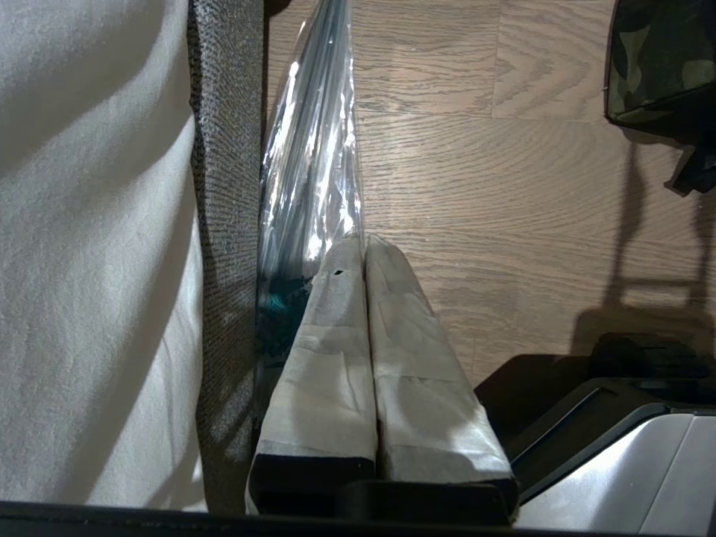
(1) How far is pixel (67, 332) from me, looking through this camera? Report lengths in centimeters. Roughly is fine. Don't use digits.
Solution: thirteen centimetres
(2) Kindly provide the distance between pixel (148, 34) and pixel (67, 332). Report lengths in centimeters. Roughly is fine. Don't use digits.
Solution: twelve centimetres
(3) how far apart pixel (612, 299) and pixel (93, 159)
Report lengths in centimeters. Roughly is fine. Don't use digits.
Solution: sixty centimetres
(4) What distance is pixel (712, 116) from the camera at? Report lengths in centimeters. Roughly is fine. Don't use digits.
Solution: forty-eight centimetres
(5) What's the z-distance of pixel (93, 159) from the camera? Report lengths in centimeters. Roughly is fine. Don't use digits.
Solution: fifteen centimetres
(6) Find the distance between pixel (148, 34) and the camera. Report lengths in centimeters. Roughly is fine. Don't use digits.
Solution: eighteen centimetres
(7) In the actual world, pixel (486, 223) is how far from pixel (490, 30)? Report lengths in centimeters. Roughly is fine. Don't use digits.
Solution: twenty-two centimetres
